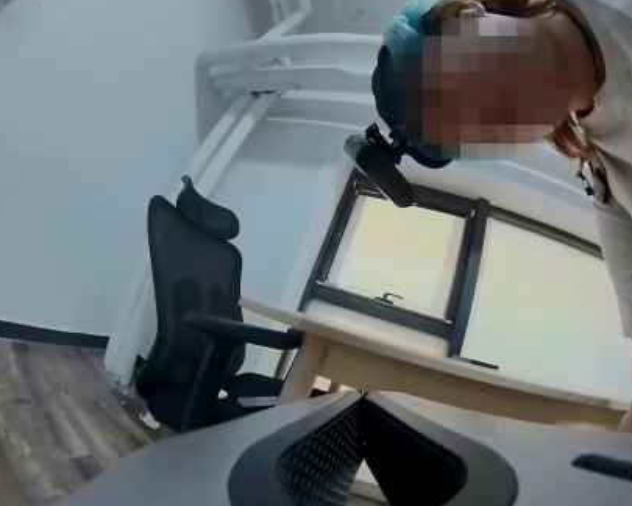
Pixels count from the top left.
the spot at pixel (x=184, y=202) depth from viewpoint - 0.81m.
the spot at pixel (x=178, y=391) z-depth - 0.59m.
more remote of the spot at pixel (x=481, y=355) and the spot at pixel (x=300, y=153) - The spot at pixel (x=300, y=153).
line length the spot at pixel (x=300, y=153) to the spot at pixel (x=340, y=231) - 0.57m.
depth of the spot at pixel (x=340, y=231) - 1.55m.
